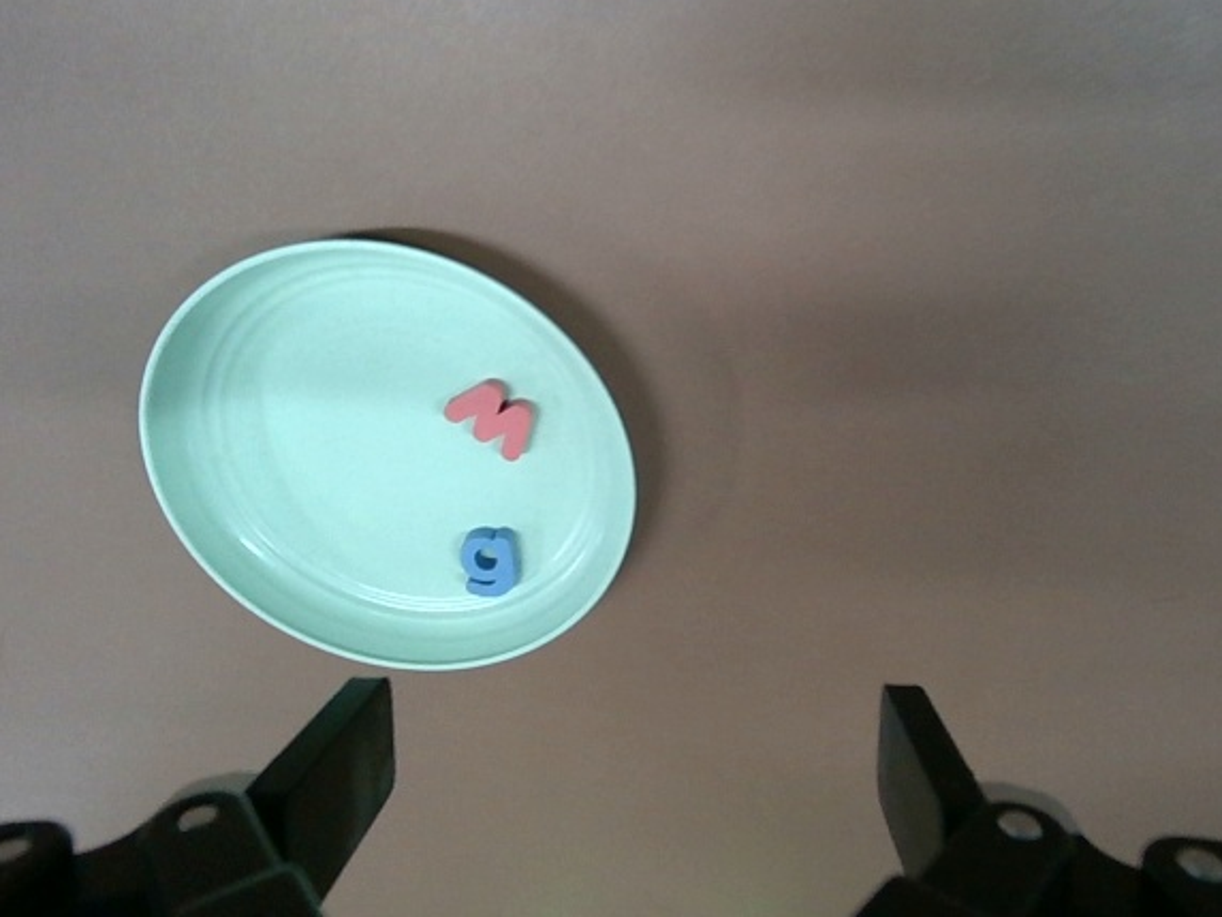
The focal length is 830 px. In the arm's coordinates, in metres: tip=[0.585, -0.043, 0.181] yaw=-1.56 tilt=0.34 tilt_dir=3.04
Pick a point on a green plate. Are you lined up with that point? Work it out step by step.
Green plate: at (259, 447)
Spot straight below the gripper: (680, 374)
Gap right in the image ≈ -0.179 m
Gap up in the image ≈ -0.030 m
Image right, in the arm's axes = (cos(yaw), sin(yaw)) = (cos(-1.56), sin(-1.56)) = (0.011, -1.000)
Image up, in the arm's axes = (-sin(yaw), cos(yaw)) = (1.000, 0.011)
Move = gap right × image right + gap up × image up = -0.179 × (0.011, -1.000) + (-0.030) × (1.000, 0.011) = (-0.032, 0.179) m
Target = tip + move = (0.585, -0.043) + (-0.032, 0.179) = (0.553, 0.136) m
Length of the move = √((-0.032)² + 0.179²) = 0.182 m
Lined up (within 0.02 m)? 0.182 ≥ 0.02, so no
